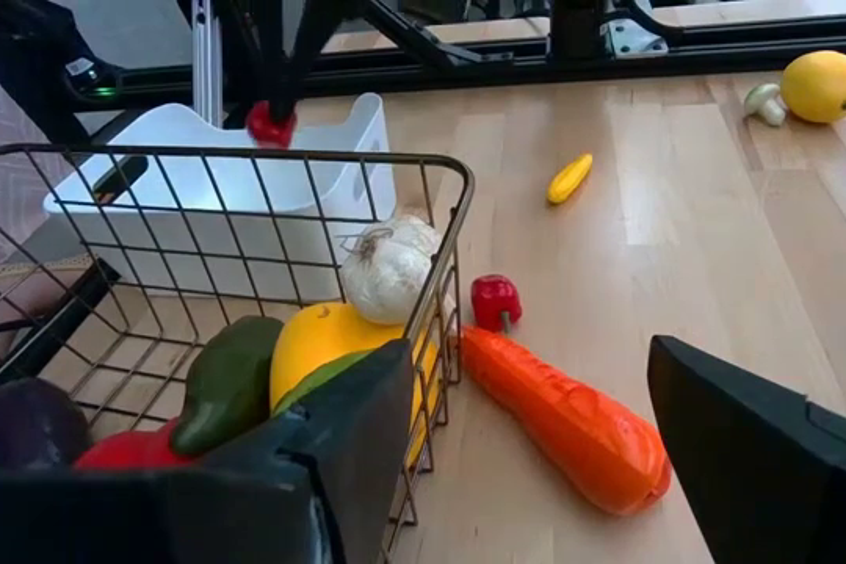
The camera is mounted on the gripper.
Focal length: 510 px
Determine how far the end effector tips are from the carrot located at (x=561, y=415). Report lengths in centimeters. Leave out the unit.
13.3

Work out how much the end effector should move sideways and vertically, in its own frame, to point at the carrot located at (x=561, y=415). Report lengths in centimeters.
2.9 right / 8.3 down

